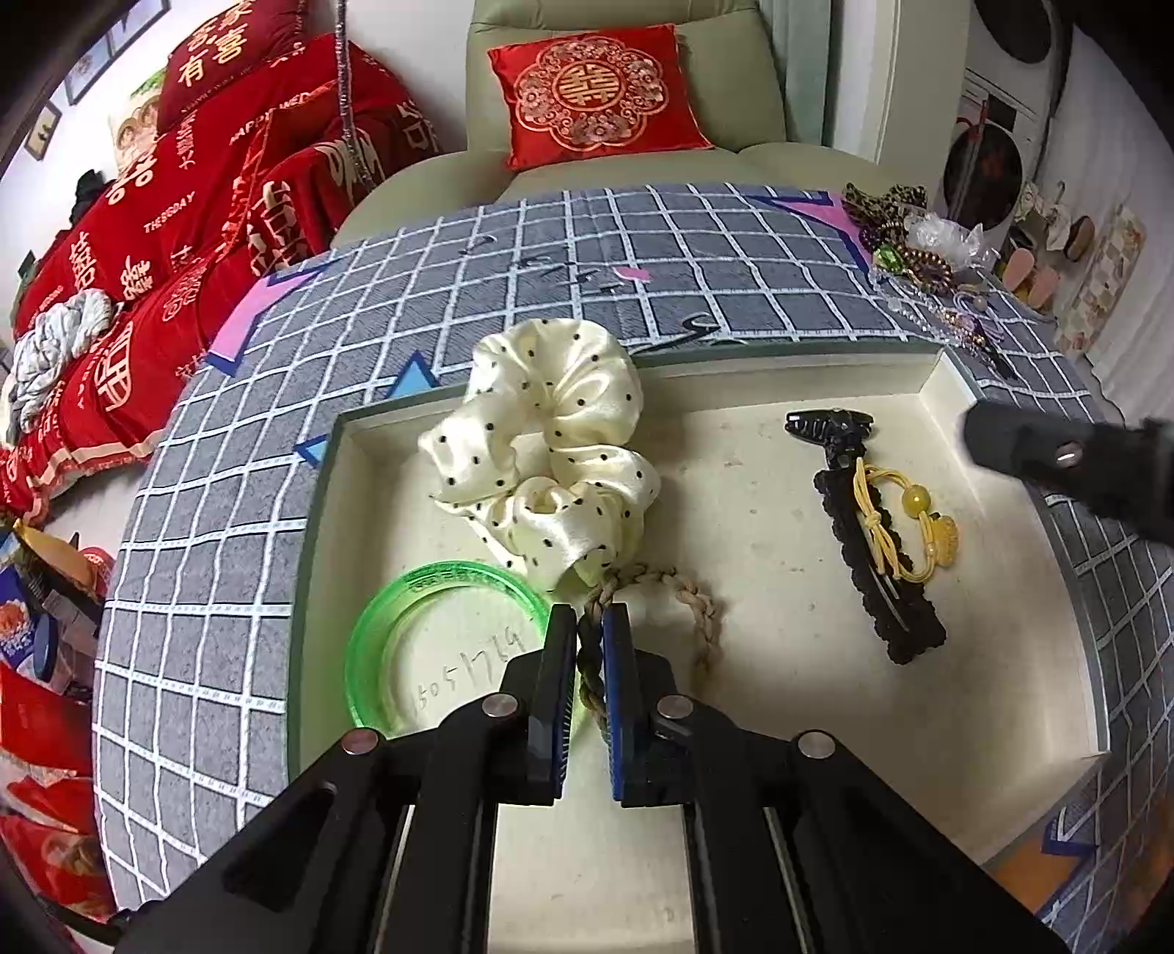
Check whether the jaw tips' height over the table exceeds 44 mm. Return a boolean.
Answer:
False.
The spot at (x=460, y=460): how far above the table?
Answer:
47 mm.
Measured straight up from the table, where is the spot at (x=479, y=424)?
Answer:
53 mm.
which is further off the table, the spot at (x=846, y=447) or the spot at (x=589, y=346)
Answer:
The spot at (x=589, y=346).
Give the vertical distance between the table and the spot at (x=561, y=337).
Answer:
48 mm.
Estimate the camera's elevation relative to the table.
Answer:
150 mm.
